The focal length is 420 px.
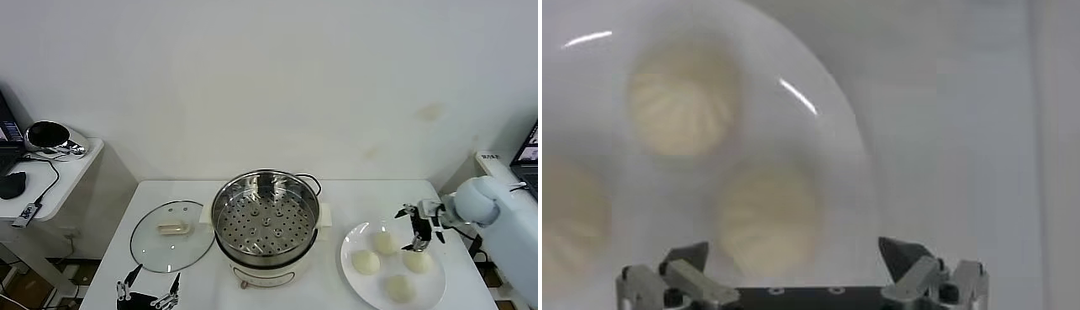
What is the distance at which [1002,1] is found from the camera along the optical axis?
0.493 m

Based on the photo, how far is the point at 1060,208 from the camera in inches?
18.19

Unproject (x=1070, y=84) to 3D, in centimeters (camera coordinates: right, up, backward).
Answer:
(28.6, 7.8, -48.4)

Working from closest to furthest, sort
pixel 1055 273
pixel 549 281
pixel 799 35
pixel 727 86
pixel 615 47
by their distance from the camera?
pixel 549 281 < pixel 615 47 < pixel 727 86 < pixel 799 35 < pixel 1055 273

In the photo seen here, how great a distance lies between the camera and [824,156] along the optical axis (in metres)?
0.352

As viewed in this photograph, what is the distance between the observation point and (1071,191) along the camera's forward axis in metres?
0.467

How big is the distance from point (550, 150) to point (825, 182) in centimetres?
20.7

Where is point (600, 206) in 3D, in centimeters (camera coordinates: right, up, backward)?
(-14.6, -3.6, -27.8)

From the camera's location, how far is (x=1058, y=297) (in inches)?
17.89

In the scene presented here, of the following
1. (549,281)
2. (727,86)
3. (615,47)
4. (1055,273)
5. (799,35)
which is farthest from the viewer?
(1055,273)

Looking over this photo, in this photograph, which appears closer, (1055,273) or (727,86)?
(727,86)

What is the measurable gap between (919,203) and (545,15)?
1.124 feet

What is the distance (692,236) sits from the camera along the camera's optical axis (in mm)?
303

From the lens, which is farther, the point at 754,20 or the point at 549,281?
the point at 754,20

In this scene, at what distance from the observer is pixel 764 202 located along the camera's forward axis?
330mm

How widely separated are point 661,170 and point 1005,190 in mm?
354

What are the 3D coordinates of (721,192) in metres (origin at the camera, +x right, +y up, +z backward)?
(-0.069, -0.029, -0.316)

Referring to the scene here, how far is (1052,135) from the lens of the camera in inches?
18.65

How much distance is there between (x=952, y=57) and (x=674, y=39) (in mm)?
288

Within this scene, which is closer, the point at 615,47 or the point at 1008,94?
the point at 615,47

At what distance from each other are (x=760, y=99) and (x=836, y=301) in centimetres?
20.9

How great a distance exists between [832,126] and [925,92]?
0.416ft

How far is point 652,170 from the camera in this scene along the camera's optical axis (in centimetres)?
29.5
